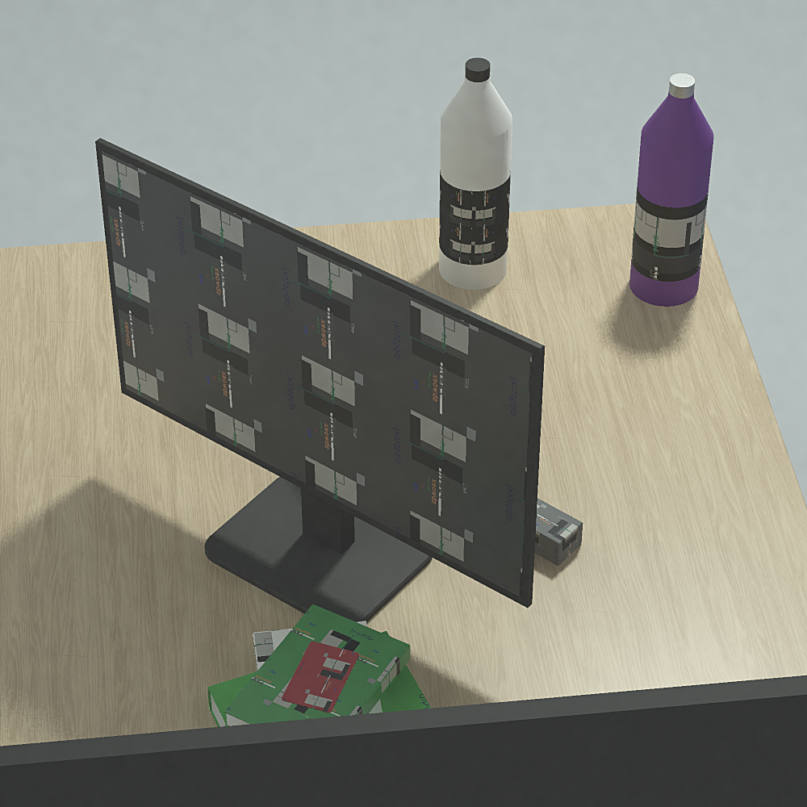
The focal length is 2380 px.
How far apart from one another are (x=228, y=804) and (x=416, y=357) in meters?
0.63

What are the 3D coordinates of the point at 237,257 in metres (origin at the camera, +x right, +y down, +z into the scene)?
(-0.172, -0.151, 2.469)

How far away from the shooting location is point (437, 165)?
4.67m

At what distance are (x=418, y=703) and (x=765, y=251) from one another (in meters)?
2.19

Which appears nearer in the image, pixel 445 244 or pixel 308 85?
pixel 445 244

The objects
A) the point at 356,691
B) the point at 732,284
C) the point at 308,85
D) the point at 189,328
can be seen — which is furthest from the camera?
the point at 308,85

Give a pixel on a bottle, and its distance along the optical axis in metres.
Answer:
(474, 182), 2.925 metres

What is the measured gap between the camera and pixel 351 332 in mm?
2418

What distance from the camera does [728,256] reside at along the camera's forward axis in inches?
175.35

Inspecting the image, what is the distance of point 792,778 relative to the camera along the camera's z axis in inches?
76.40

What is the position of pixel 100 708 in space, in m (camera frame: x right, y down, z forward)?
(-0.319, 0.321, 2.506)

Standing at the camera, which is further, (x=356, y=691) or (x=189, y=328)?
(x=189, y=328)

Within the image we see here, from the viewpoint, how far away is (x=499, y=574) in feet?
8.15

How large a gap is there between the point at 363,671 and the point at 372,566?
0.23 metres

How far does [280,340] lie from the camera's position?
250.1 cm

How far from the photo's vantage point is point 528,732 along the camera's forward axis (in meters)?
1.86

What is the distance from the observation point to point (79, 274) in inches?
120.48

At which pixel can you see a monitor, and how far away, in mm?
[324,396], 2505 mm

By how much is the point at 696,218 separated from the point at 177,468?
27.99 inches
